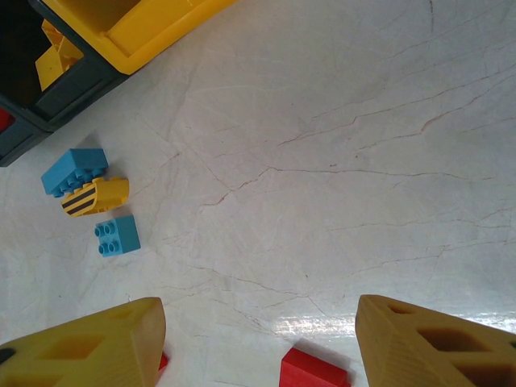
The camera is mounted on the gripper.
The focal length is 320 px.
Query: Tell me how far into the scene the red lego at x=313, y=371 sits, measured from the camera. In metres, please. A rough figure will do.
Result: Maybe 0.19 metres.
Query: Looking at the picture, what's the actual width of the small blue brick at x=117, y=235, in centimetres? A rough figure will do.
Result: Roughly 4 centimetres.
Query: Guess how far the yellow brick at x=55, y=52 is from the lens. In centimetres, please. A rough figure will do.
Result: It's roughly 26 centimetres from the lens.
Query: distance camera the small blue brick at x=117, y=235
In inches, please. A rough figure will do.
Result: Looks like 11 inches.
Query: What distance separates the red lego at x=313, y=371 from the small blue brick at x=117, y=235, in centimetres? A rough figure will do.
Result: They're about 19 centimetres apart.
